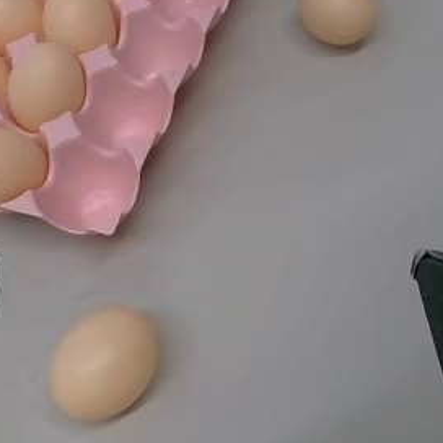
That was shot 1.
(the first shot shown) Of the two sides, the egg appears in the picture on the left.
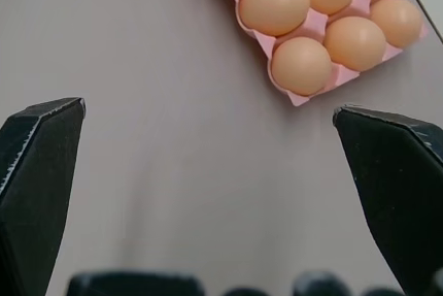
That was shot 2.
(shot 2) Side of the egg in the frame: right.
